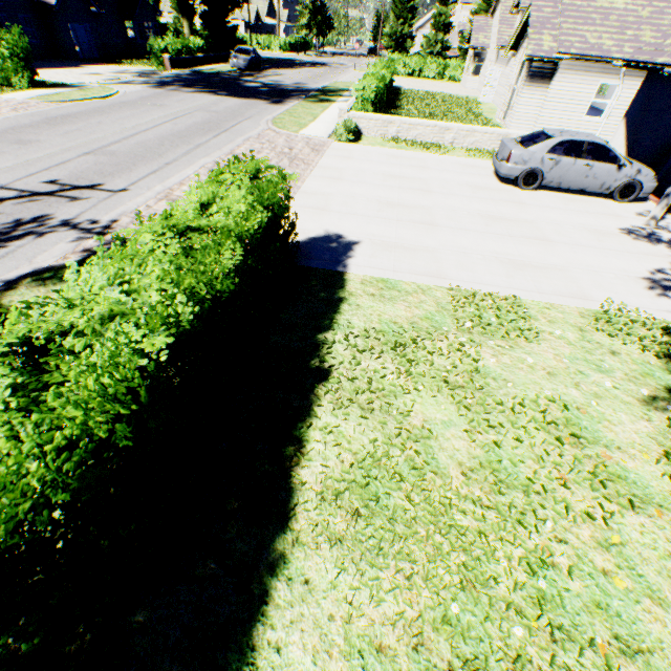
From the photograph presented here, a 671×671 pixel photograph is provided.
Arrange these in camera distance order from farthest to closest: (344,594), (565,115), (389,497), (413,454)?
(565,115)
(413,454)
(389,497)
(344,594)

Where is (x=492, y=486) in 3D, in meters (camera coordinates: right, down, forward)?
(1.67, 1.61, 3.57)

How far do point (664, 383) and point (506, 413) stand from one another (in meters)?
2.74

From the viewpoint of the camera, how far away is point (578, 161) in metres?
10.4

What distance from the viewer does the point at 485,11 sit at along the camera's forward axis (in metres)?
46.4

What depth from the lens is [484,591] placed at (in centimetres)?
291

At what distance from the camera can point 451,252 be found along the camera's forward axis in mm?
7500

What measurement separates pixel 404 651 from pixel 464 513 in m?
1.29

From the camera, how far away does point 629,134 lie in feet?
40.3

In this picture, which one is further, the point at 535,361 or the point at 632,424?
the point at 535,361

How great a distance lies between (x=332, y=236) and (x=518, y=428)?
540 centimetres

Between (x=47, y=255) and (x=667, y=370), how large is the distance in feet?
35.1

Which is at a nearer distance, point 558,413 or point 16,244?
point 558,413

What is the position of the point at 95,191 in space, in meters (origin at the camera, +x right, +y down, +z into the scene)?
(-6.05, -3.64, 8.48)

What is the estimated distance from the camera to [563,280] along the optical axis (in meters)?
6.94

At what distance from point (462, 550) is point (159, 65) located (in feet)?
119

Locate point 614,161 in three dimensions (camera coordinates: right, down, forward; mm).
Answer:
(8562, -5317, 10281)

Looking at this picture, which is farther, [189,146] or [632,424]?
[189,146]

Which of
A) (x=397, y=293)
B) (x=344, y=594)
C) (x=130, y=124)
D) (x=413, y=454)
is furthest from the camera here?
(x=130, y=124)

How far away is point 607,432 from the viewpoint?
424 centimetres

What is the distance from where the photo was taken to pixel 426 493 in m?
3.47

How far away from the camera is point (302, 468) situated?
142 inches

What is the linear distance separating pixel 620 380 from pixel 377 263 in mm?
4400
